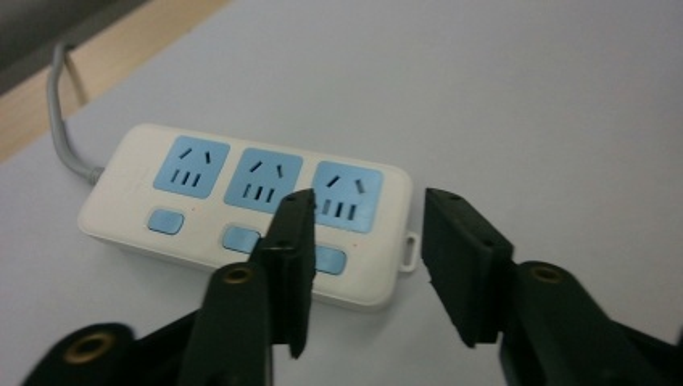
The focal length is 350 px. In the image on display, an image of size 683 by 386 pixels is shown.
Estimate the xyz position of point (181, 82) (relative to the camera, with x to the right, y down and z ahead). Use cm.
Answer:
(-12.0, -8.3, 26.1)

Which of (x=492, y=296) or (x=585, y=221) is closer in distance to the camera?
(x=492, y=296)

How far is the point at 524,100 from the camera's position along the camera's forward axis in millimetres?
233

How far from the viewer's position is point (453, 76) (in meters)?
0.246

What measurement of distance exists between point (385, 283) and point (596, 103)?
0.192 metres

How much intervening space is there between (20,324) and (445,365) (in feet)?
0.742

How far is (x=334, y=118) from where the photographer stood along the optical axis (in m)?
0.236

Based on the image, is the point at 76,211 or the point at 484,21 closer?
the point at 76,211

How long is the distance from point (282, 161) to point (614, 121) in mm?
211

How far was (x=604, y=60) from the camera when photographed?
9.64 inches

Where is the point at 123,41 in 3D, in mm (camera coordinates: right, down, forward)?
(-201, -140, 319)

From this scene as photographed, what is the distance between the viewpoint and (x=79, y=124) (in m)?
0.250

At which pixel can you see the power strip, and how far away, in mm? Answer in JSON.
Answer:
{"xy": [250, 206], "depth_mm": 176}

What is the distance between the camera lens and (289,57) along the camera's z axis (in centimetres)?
26.5

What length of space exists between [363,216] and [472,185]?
7.9 cm

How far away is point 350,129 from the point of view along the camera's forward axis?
0.758ft

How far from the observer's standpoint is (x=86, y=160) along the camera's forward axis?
23.6 cm

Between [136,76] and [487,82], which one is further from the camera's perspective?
[136,76]
